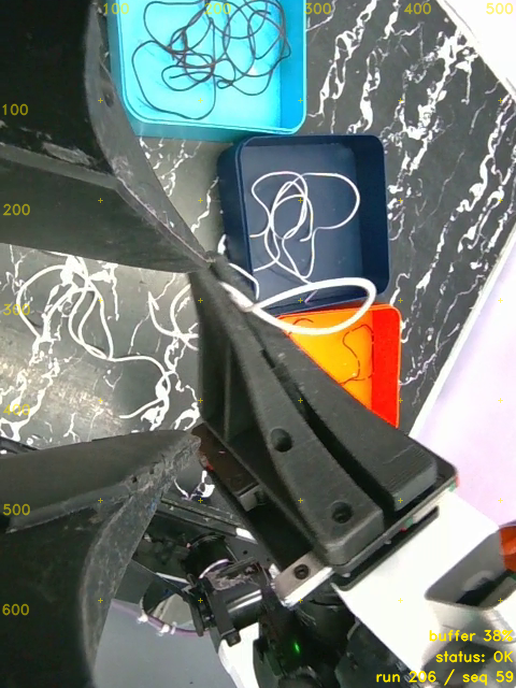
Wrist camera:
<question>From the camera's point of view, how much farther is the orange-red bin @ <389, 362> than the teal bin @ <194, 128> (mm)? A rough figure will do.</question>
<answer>The orange-red bin @ <389, 362> is 157 millimeters farther back.</answer>
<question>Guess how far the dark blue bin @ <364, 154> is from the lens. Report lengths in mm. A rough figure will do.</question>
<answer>Estimated at 560 millimeters.</answer>
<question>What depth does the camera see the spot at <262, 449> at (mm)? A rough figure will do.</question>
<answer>189 millimeters or so.</answer>
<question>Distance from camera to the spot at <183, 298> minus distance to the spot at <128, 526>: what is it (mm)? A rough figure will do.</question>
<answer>435 millimeters.</answer>
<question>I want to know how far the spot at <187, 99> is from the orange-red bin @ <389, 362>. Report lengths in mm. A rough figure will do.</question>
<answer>Looks like 392 millimeters.</answer>
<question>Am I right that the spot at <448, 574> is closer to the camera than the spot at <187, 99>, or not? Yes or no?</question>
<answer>Yes.</answer>
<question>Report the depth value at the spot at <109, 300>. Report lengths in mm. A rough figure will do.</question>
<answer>Its depth is about 484 millimeters.</answer>
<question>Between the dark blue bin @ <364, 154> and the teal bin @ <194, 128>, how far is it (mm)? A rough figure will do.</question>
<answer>My estimate is 219 millimeters.</answer>
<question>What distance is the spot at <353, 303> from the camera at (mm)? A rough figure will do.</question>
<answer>The spot at <353, 303> sits about 573 millimeters away.</answer>
